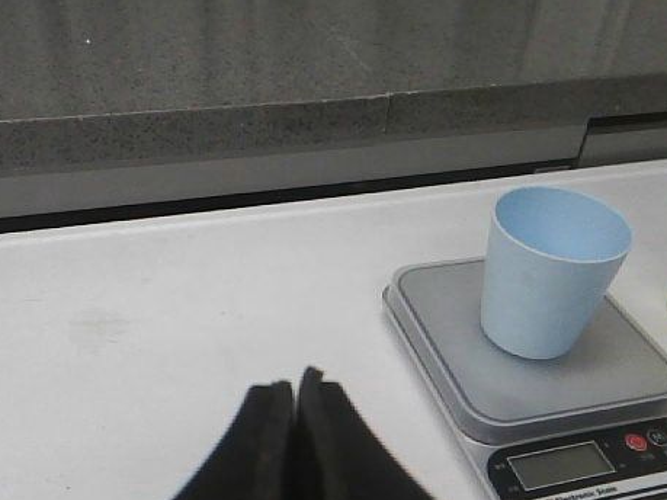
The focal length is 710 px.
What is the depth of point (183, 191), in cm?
58.7
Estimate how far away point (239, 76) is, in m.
0.582
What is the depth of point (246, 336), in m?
0.479
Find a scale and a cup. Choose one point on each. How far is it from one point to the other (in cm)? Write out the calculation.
Scale: at (577, 439), depth ≈ 39.9 cm
Cup: at (522, 313), depth ≈ 40.0 cm
Difference in the image plane ≈ 7.6 cm
Depth difference = 40.0 - 39.9 = 0.1 cm
Distance = sqrt(difference in the image plane^2 + depth difference^2) = sqrt(7.6^2 + 0.1^2) = 7.6 cm
